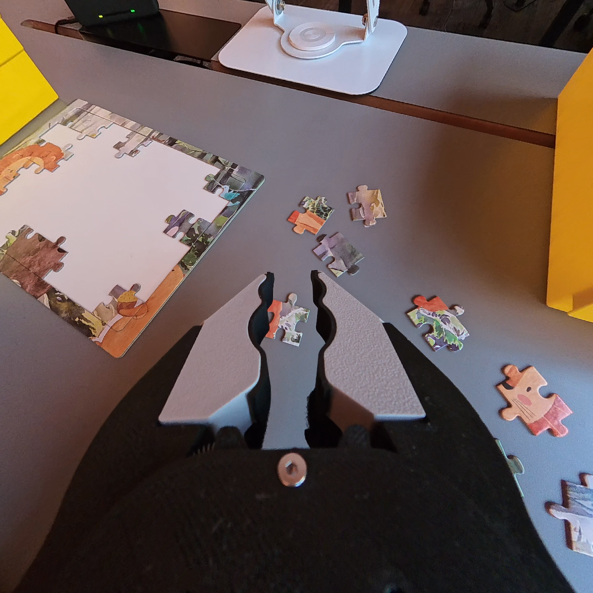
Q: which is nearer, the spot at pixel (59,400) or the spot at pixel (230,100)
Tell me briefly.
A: Pretty sure it's the spot at pixel (59,400).
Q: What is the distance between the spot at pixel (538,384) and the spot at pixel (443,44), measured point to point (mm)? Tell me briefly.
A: Approximately 419 mm.
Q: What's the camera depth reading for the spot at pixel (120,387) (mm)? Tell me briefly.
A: Depth: 190 mm.
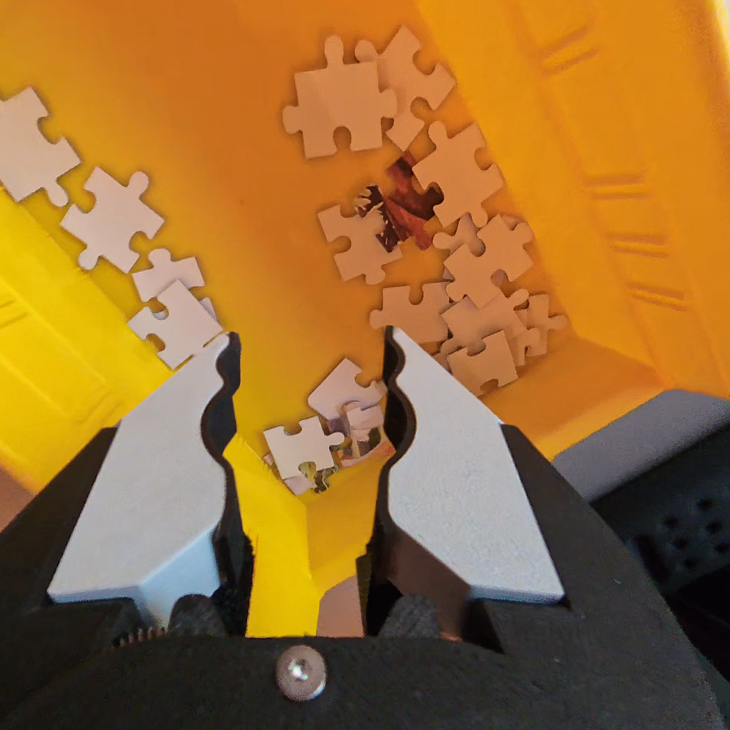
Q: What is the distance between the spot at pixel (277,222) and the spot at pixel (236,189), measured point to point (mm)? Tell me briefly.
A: Approximately 23 mm.
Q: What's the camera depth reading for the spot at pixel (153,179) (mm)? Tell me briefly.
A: Depth: 179 mm.
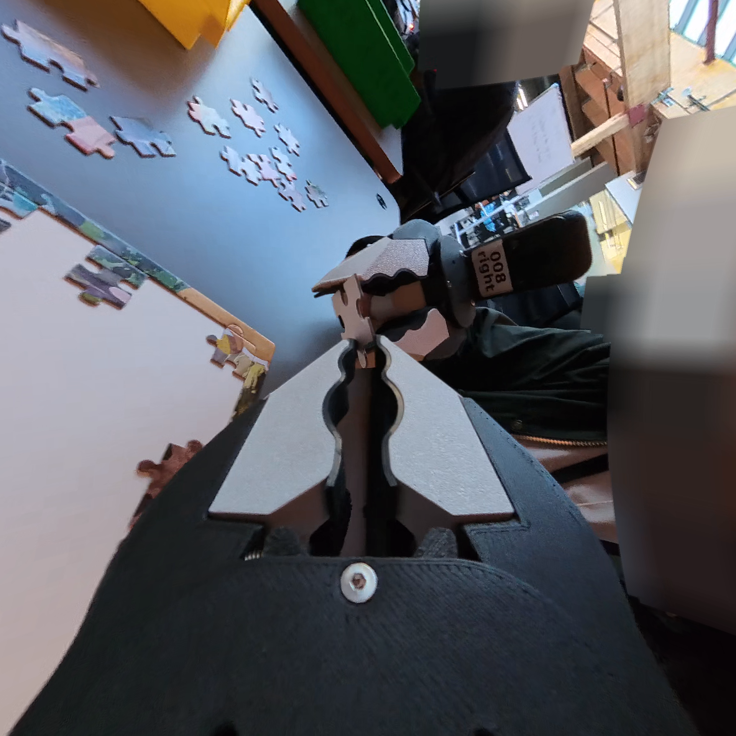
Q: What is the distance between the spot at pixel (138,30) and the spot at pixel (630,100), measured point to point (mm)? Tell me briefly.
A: Approximately 7233 mm.
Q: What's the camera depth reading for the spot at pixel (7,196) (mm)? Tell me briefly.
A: Depth: 175 mm.
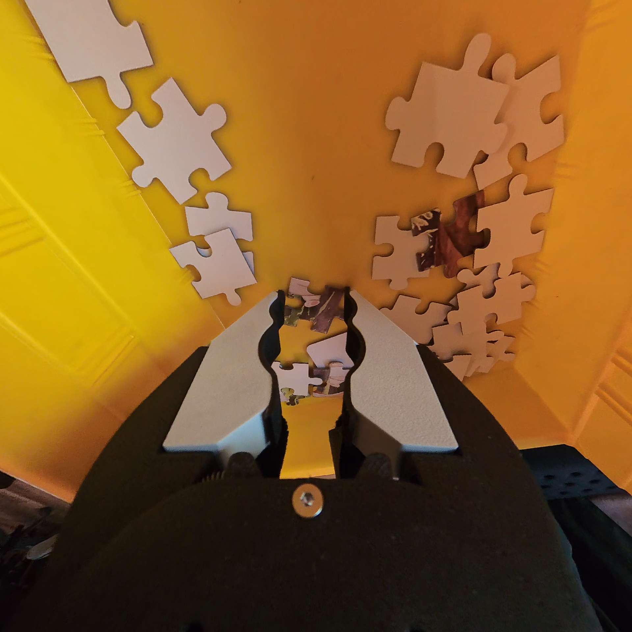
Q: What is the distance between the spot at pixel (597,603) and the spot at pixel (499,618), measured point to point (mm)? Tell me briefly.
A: Approximately 390 mm.
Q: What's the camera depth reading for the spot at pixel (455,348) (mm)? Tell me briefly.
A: Depth: 174 mm.
